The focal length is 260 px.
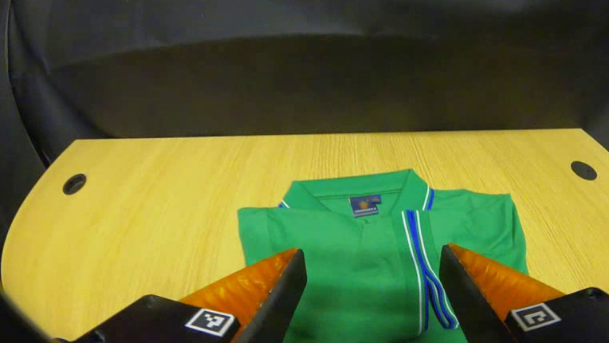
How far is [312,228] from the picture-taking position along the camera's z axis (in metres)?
0.240

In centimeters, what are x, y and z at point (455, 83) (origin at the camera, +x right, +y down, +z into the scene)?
(20.2, -14.0, 28.6)

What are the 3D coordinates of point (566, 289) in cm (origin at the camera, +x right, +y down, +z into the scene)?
(22.6, 14.1, 11.7)

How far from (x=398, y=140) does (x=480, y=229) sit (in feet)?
0.661

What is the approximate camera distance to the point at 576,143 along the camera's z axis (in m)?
0.258

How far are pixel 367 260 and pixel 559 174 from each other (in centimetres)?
31.3

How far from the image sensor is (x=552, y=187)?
21.5 centimetres

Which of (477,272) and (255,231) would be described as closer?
(477,272)

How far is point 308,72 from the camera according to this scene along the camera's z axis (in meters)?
0.313

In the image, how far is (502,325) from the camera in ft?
0.182

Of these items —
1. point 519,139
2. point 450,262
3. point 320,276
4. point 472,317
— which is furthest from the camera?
point 519,139

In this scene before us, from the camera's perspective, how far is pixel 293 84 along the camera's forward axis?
1.085 ft

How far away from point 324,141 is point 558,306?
1.188 ft

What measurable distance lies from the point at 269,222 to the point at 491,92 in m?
0.361

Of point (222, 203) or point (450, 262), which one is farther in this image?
point (222, 203)

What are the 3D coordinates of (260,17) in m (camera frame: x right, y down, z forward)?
(-0.070, -0.207, 0.261)

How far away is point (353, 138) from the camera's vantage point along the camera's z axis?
379 mm

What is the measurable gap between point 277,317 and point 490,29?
0.384m

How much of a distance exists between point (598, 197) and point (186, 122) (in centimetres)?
66.7

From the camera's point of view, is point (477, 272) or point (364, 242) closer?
point (477, 272)

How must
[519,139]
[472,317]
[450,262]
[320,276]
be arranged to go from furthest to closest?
[519,139] > [320,276] > [450,262] > [472,317]

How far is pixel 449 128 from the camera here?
13.82 inches

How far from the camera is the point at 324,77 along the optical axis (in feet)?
1.039
